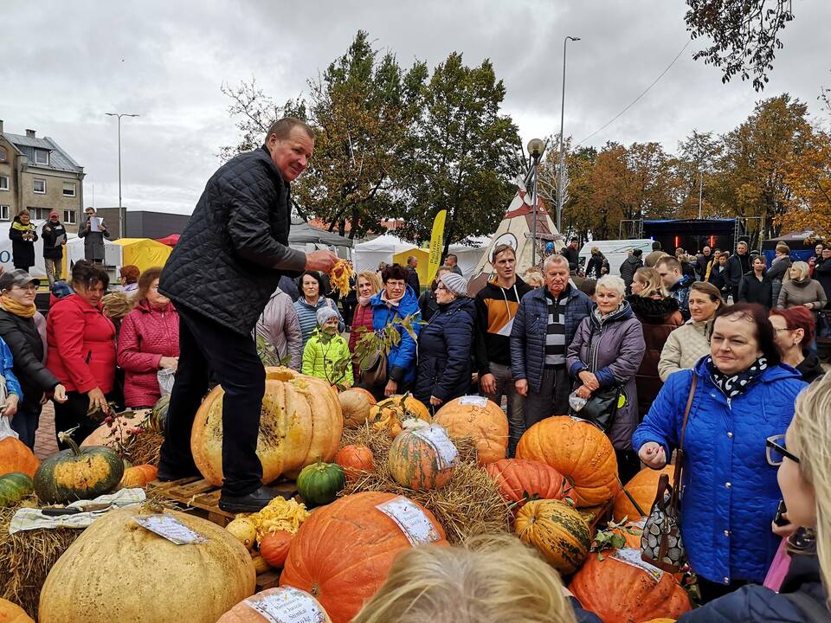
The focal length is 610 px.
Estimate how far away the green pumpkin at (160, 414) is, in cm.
340.0
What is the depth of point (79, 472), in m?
2.535
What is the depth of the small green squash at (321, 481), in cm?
261.5
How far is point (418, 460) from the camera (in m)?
2.723
